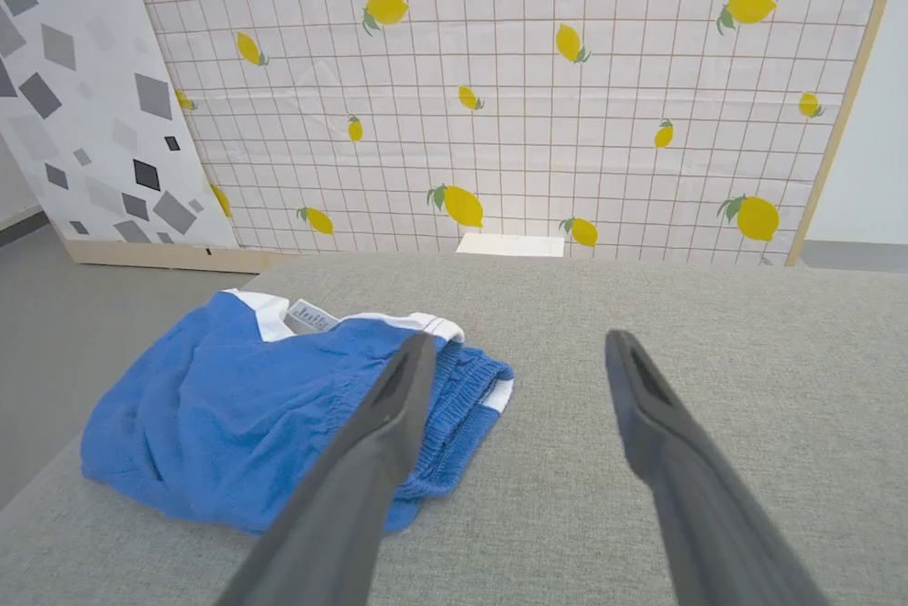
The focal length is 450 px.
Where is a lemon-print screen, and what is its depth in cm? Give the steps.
Location: (514, 118)
Endpoints: (191, 132), (841, 132)
Span in pixels = 841 - 191 = 650 px
True span ≈ 126.7 cm
Depth = focal length × true span / span in pixels = 450 × 126.7 / 650 = 87.7 cm
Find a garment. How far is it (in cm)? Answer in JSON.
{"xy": [220, 414], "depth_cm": 22.5}
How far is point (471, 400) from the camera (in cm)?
26.2
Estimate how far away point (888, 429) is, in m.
0.25
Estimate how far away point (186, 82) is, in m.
0.89
